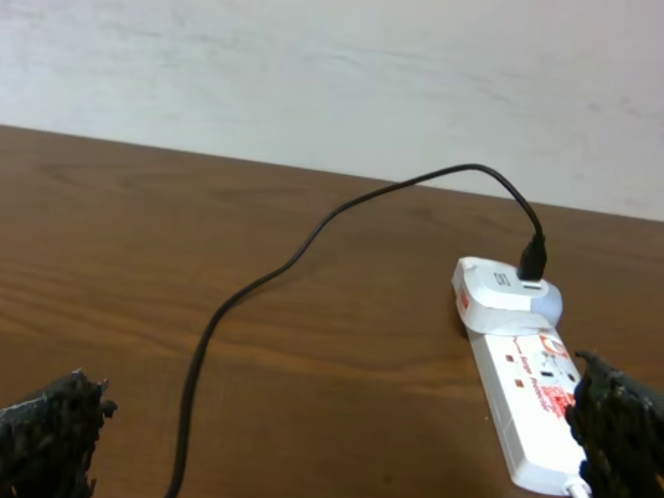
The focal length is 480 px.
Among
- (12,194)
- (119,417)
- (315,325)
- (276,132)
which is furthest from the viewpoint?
(276,132)

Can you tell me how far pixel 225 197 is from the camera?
0.514m

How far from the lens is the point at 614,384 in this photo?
0.084 m

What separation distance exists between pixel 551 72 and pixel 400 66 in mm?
175

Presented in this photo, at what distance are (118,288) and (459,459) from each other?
272 mm

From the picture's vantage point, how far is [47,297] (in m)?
0.350

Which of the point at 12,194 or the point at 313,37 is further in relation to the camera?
the point at 313,37

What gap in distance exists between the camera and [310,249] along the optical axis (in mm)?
448

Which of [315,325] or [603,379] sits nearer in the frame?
[603,379]

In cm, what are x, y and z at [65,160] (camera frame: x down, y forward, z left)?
(-10.3, 54.5, 31.0)

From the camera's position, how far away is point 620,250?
0.517 m

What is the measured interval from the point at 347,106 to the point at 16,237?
14.86 inches

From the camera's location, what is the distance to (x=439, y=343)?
1.180ft

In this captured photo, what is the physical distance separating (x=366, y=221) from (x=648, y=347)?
272mm

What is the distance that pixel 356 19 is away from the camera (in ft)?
1.736

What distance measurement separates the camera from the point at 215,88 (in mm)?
574

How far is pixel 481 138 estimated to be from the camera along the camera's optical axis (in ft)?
1.951

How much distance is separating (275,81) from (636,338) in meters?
0.455

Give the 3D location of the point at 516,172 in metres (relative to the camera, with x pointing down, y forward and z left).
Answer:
(-0.099, 0.616, -0.238)

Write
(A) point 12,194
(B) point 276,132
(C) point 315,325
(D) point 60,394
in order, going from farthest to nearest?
(B) point 276,132
(A) point 12,194
(C) point 315,325
(D) point 60,394

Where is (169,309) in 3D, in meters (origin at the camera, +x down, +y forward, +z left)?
(0.045, 0.356, 0.122)

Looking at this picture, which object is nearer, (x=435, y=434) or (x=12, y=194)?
(x=435, y=434)

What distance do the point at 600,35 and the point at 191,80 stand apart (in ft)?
1.547
